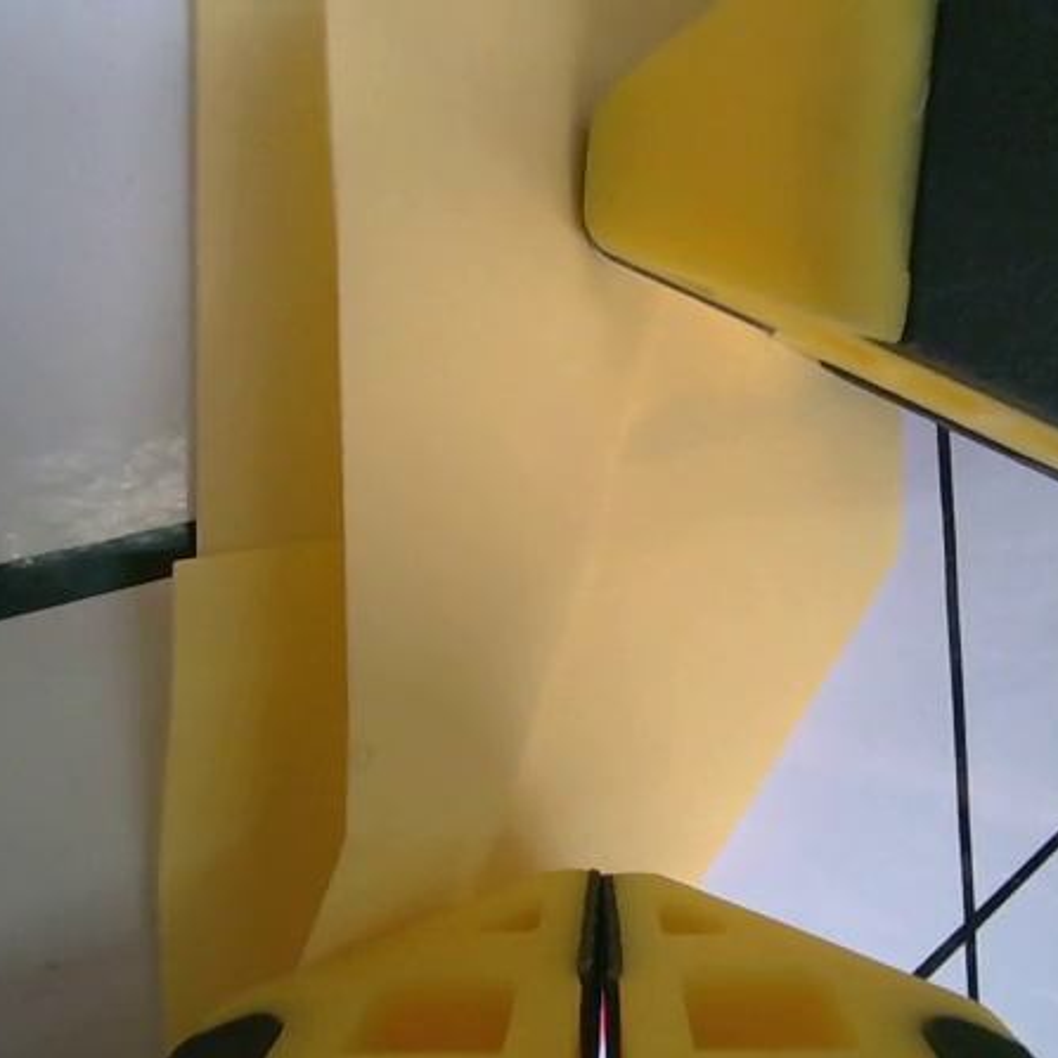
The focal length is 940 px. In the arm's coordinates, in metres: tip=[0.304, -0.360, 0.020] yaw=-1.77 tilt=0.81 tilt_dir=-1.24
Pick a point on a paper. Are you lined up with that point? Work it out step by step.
Paper: at (524, 474)
Where the gripper would land, going straight down: (538, 882)
Error right in the image ≈ -0.002 m
Error up in the image ≈ 0.045 m
Image right, in the arm's axes = (cos(yaw), sin(yaw)) = (cos(-1.77), sin(-1.77)) = (-0.198, -0.980)
Image up, in the arm's axes = (-sin(yaw), cos(yaw)) = (0.980, -0.198)
Move = error right × image right + error up × image up = -0.002 × (-0.198, -0.980) + 0.045 × (0.980, -0.198) = (0.044, -0.007) m
Goal = tip + move = (0.304, -0.360) + (0.044, -0.007) = (0.348, -0.367) m
Distance to move = √(0.044² + (-0.007)²) = 0.045 m
Lined up (within 0.02 m)? 0.045 ≥ 0.02, so no
